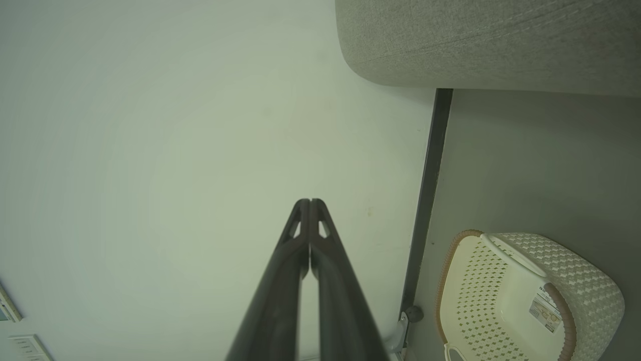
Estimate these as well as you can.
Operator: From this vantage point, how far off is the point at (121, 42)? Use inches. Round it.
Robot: The estimated depth of the point at (121, 42) from the camera is 18 inches.
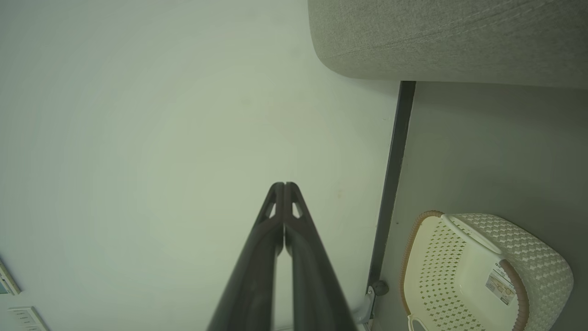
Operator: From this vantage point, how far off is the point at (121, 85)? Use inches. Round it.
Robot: The estimated depth of the point at (121, 85) from the camera is 19 inches.
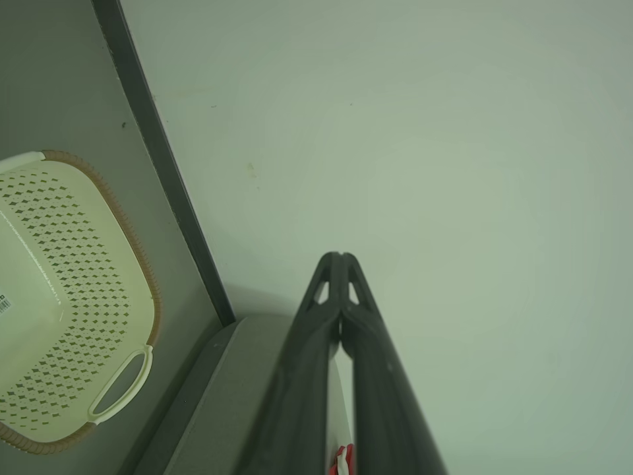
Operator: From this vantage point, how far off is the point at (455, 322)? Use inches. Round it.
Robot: The estimated depth of the point at (455, 322) from the camera is 28 inches.
